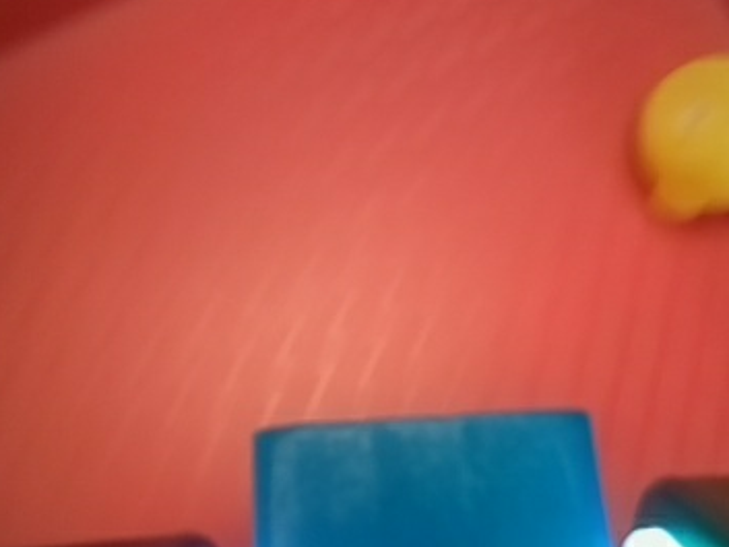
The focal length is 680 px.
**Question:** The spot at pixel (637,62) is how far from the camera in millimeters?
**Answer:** 151mm

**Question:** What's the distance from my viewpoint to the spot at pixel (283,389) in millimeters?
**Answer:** 132mm

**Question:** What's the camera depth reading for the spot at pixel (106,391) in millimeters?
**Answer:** 131mm

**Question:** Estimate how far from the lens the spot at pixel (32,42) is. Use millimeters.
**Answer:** 146mm

